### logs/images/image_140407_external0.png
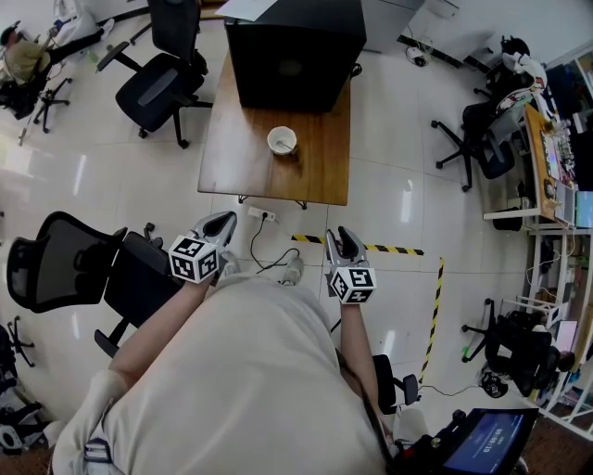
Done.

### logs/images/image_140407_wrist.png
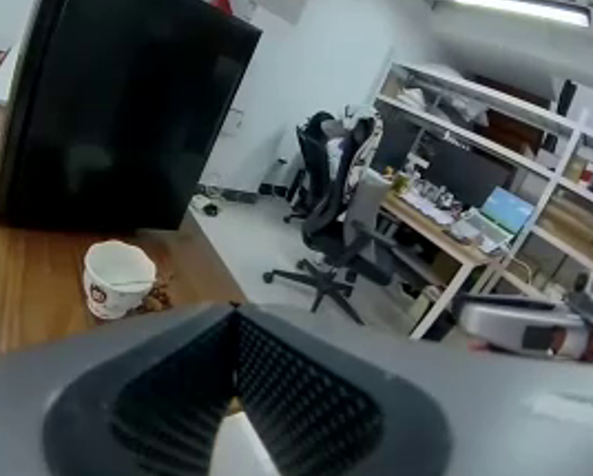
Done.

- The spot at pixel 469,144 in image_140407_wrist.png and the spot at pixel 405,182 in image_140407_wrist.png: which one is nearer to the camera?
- The spot at pixel 405,182 in image_140407_wrist.png
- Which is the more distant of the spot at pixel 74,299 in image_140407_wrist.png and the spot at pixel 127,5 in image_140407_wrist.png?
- The spot at pixel 74,299 in image_140407_wrist.png
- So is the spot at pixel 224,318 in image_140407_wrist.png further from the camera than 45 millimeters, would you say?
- Yes
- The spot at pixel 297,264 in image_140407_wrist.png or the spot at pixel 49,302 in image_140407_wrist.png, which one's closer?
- The spot at pixel 49,302 in image_140407_wrist.png
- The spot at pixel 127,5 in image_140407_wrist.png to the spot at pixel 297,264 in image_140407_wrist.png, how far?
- 2179 millimeters
